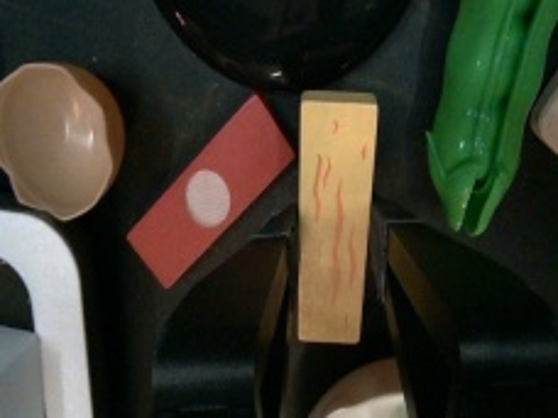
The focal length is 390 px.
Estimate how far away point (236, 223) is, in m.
0.165
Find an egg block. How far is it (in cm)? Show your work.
Pixel: (334, 216)
Endpoints: (298, 217), (367, 217)
Apparent span = 367 - 298 = 69 px
Physical span ~ 2.3 cm
Distance from the camera = focal length * physical span / apparent span = 390 * 2.3 / 69 = 13.0 cm
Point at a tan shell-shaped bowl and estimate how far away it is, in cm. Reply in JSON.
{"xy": [57, 138], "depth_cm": 14.8}
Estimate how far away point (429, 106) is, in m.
0.157
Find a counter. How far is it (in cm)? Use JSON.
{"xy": [407, 125], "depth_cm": 15.9}
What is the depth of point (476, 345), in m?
0.071
